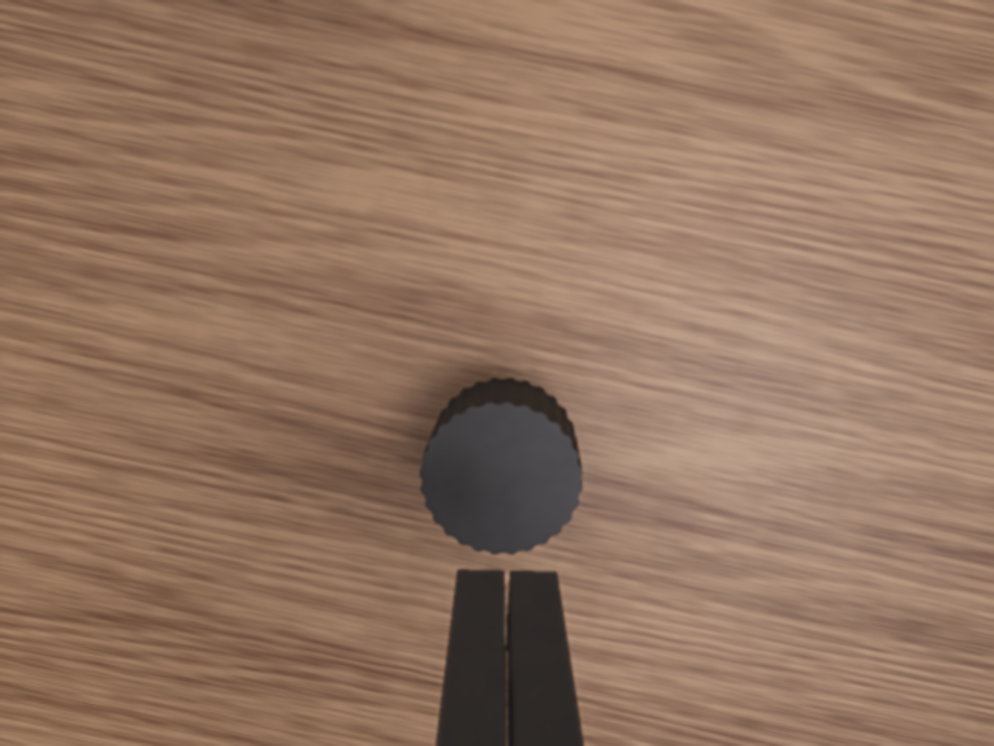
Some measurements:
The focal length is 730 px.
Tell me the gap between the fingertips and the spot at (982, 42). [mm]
Approximately 129 mm.

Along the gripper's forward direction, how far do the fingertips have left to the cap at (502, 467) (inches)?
Approximately 1.2 in.

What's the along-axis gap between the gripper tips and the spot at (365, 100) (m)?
Approximately 0.071 m.

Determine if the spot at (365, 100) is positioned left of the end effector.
Yep.

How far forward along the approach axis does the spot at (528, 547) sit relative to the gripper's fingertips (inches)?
Approximately 0.9 in.

